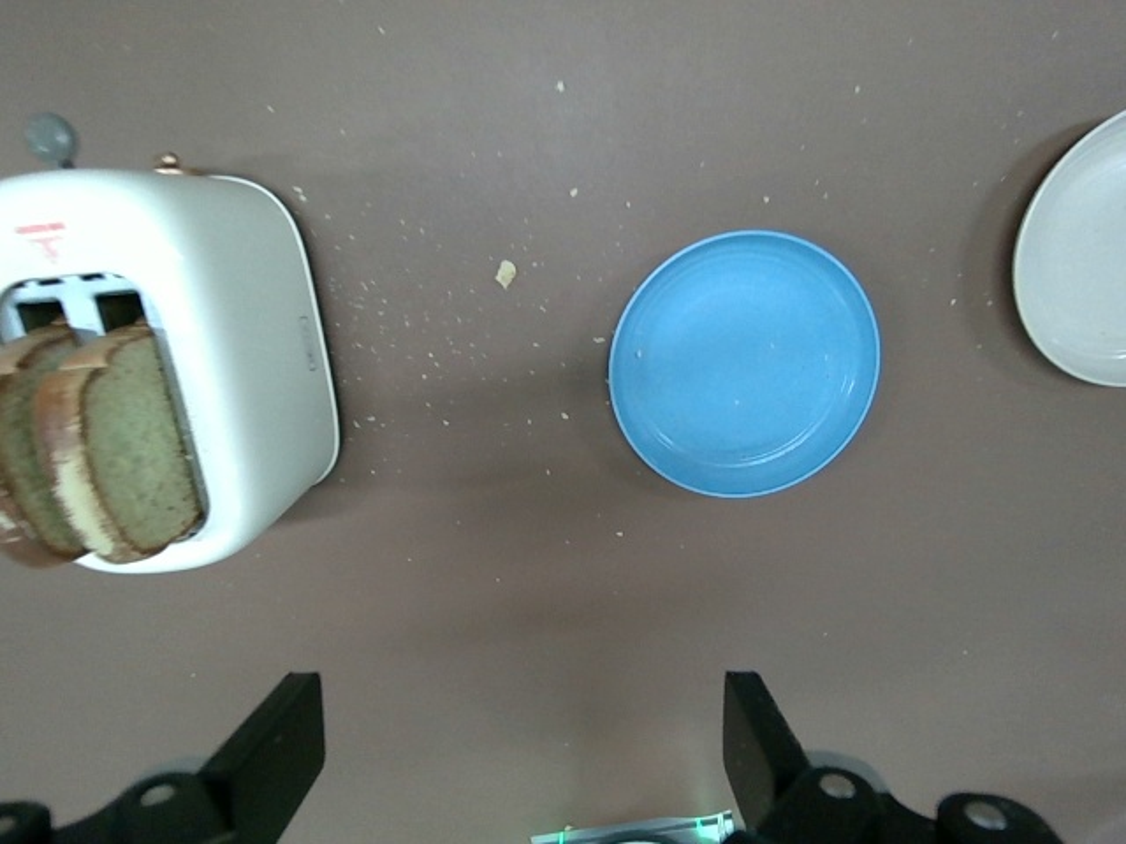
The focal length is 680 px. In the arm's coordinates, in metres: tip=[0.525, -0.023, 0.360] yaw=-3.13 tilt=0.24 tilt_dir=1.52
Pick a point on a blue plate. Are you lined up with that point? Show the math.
Blue plate: pixel (745, 352)
Going straight down, the gripper lands at: (561, 354)
Error right in the image ≈ 0.138 m
Error up in the image ≈ -0.001 m
Image right, in the arm's axes = (cos(yaw), sin(yaw)) = (cos(-3.13), sin(-3.13)) = (-1.000, -0.012)
Image up, in the arm's axes = (-sin(yaw), cos(yaw)) = (0.012, -1.000)
Move = error right · image right + error up · image up = 0.138 · (-1.000, -0.012) + (-0.001) · (0.012, -1.000) = (-0.138, -0.001) m
Goal = tip + move = (0.525, -0.023) + (-0.138, -0.001) = (0.387, -0.024) m
Distance to move = √((-0.138)² + (-0.001)²) = 0.138 m
Lined up (within 0.02 m)? 0.138 ≥ 0.02, so no
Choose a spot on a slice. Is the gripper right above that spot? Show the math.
Slice: pixel (111, 443)
Going straight down, the gripper lands at: (561, 354)
Error right in the image ≈ -0.203 m
Error up in the image ≈ 0.009 m, ignoring height (the point only appears below the landing spot because of the viewpoint)
Image right, in the arm's axes = (cos(yaw), sin(yaw)) = (cos(-3.13), sin(-3.13)) = (-1.000, -0.012)
Image up, in the arm's axes = (-sin(yaw), cos(yaw)) = (0.012, -1.000)
Move = error right · image right + error up · image up = -0.203 · (-1.000, -0.012) + 0.009 · (0.012, -1.000) = (0.203, -0.007) m
Goal = tip + move = (0.525, -0.023) + (0.203, -0.007) = (0.728, -0.030) m
Distance to move = √(0.203² + (-0.007)²) = 0.203 m
Lined up (within 0.02 m)? 0.203 ≥ 0.02, so no
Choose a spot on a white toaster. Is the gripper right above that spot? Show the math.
White toaster: pixel (197, 255)
Going straight down, the gripper lands at: (561, 354)
Error right in the image ≈ -0.184 m
Error up in the image ≈ 0.088 m
Image right, in the arm's axes = (cos(yaw), sin(yaw)) = (cos(-3.13), sin(-3.13)) = (-1.000, -0.012)
Image up, in the arm's axes = (-sin(yaw), cos(yaw)) = (0.012, -1.000)
Move = error right · image right + error up · image up = -0.184 · (-1.000, -0.012) + 0.088 · (0.012, -1.000) = (0.185, -0.086) m
Goal = tip + move = (0.525, -0.023) + (0.185, -0.086) = (0.710, -0.109) m
Distance to move = √(0.185² + (-0.086)²) = 0.204 m
Lined up (within 0.02 m)? 0.204 ≥ 0.02, so no
